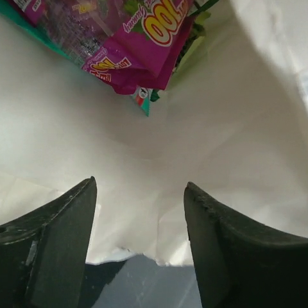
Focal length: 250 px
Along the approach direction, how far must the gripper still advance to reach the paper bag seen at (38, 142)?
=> Approx. 8 cm.
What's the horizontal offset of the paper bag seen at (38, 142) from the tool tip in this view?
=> 10 cm left, approximately.
